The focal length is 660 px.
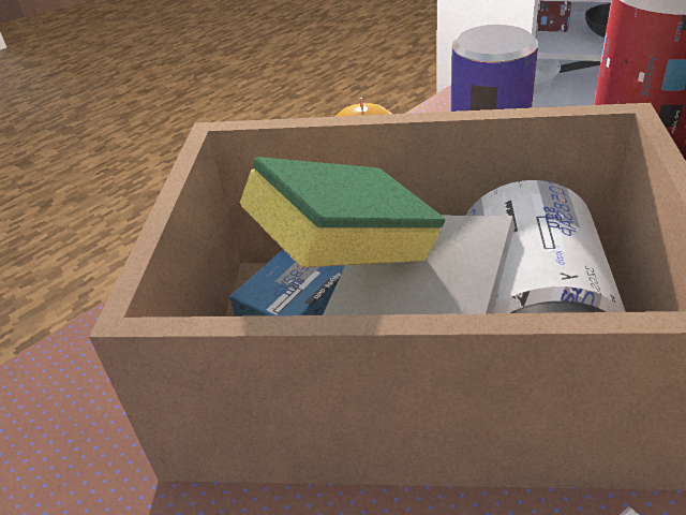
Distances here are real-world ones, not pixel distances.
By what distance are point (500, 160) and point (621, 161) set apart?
0.079 metres

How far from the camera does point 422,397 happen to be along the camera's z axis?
1.031ft

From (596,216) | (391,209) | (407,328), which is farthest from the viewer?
(596,216)

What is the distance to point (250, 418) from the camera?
0.335 metres

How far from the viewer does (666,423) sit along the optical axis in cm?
31.3

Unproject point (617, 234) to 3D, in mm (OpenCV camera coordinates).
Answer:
(189, -16, 455)

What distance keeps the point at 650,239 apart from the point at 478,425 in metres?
0.163

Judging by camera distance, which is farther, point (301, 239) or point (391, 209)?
point (391, 209)

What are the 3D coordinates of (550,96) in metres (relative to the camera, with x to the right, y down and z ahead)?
(0.567, -0.441, 1.810)

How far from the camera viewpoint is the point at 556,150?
0.435m

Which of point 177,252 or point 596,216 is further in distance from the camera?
point 596,216

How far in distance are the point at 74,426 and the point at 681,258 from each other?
0.368 m

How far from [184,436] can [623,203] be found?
12.36 inches

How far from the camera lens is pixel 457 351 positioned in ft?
0.957

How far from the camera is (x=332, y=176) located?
360 millimetres

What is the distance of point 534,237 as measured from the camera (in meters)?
0.377

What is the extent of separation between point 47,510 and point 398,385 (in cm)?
21.8

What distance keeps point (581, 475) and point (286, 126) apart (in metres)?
0.275

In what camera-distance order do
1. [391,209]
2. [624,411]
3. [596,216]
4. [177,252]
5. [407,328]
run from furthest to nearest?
[596,216] > [177,252] > [391,209] > [624,411] > [407,328]

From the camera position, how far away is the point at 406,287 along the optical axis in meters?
0.372

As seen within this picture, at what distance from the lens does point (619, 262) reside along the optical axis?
45.4 cm

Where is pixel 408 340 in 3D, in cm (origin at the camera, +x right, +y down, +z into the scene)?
(2.9, 3.6, 29.0)

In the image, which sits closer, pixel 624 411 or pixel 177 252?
pixel 624 411
